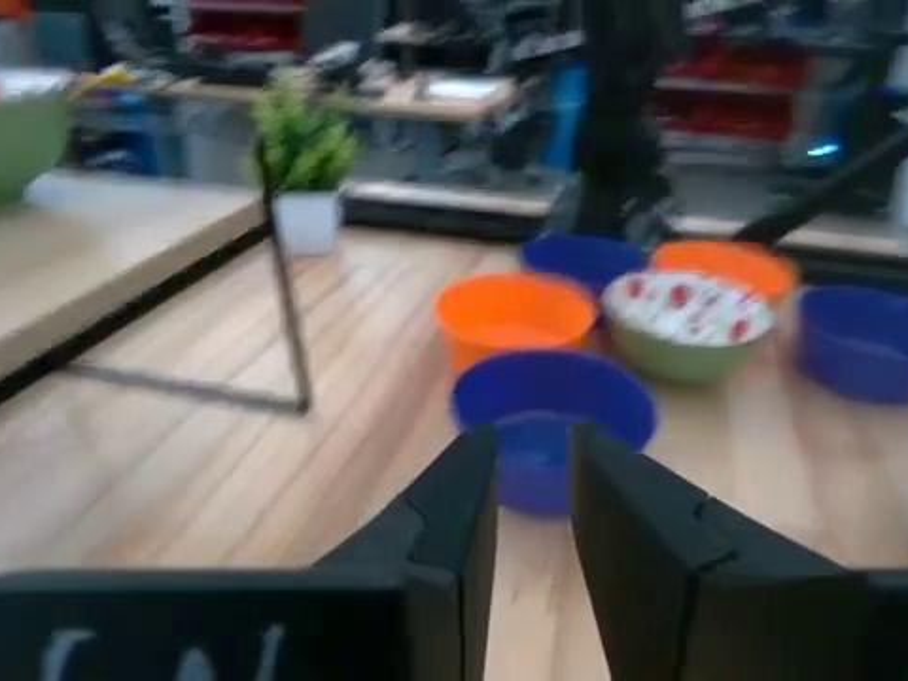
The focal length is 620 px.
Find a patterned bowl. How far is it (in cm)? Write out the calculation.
Location: (691, 322)
Opposite edges: (610, 328), (770, 328)
Span in the image = 770 - 610 = 160 px
Real span ≈ 11.6 cm
Distance from the camera = focal length · real span / span in the image = 620 · 11.6 / 160 = 45.0 cm
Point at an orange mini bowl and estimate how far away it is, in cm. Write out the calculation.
Location: (519, 311)
Opposite edges: (442, 329), (592, 300)
Span in the image = √((592 - 442)² + (329 - 300)²) = 153 px
Real span ≈ 11.6 cm
Distance from the camera = focal length · real span / span in the image = 620 · 11.6 / 153 = 47.0 cm
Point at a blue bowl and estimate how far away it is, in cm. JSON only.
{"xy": [884, 356], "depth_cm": 41.3}
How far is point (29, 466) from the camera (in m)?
0.363
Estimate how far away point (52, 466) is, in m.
0.363
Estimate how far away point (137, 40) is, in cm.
246.3
